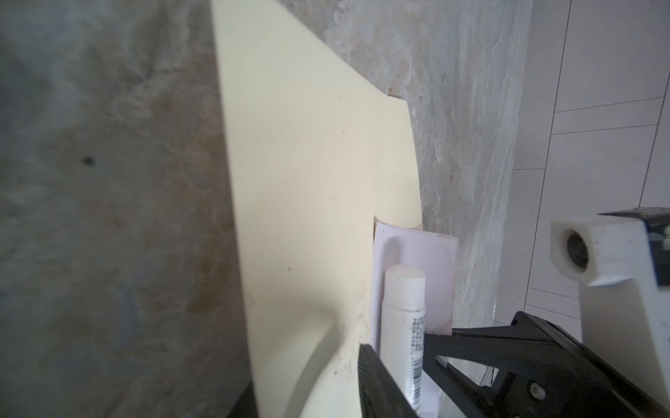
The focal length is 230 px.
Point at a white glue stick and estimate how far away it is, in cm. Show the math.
Pixel: (403, 303)
Edge pixels: (380, 336), (423, 338)
Apparent size = sqrt((423 - 380)^2 + (338 - 336)^2) = 43 px
Physical size: about 2.4 cm
Distance = focal length * physical size / apparent size = 230 * 2.4 / 43 = 12.8 cm
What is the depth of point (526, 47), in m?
0.402
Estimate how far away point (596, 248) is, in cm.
11.2
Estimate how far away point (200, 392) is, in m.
0.076
